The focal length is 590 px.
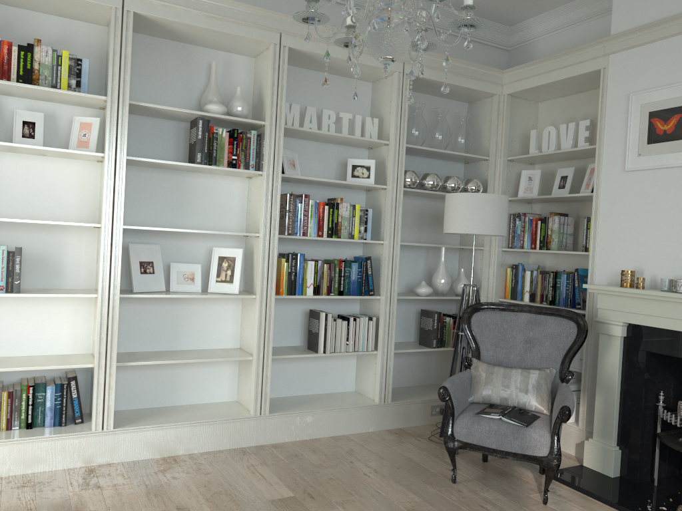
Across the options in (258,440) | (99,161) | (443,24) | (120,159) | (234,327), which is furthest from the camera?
(443,24)

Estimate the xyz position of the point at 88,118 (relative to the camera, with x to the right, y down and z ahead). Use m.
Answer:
(-1.51, -0.82, 3.52)

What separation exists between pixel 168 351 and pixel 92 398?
61cm

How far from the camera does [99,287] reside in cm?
338

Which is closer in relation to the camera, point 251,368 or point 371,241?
point 251,368

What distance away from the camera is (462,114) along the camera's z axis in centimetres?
484

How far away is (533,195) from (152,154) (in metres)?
2.86

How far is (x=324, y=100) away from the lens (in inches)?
175

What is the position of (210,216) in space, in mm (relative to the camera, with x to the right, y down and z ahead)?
(-899, -268, 4057)

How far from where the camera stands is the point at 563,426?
4.11m

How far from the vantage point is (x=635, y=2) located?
377 cm

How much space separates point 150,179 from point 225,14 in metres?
1.15

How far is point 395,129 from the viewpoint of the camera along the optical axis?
4310mm

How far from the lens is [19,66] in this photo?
330cm

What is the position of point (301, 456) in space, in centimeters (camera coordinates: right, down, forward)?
(-25, 127, 373)

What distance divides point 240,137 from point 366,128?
1.02 m

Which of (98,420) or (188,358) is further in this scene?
(188,358)

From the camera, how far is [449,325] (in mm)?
4691

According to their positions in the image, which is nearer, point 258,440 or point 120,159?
point 120,159

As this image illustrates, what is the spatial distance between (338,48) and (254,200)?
1.19 meters

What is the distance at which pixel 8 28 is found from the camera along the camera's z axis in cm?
344

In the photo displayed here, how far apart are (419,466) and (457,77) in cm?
286

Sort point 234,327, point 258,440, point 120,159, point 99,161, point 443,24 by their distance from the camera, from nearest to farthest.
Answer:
point 120,159 → point 99,161 → point 258,440 → point 234,327 → point 443,24
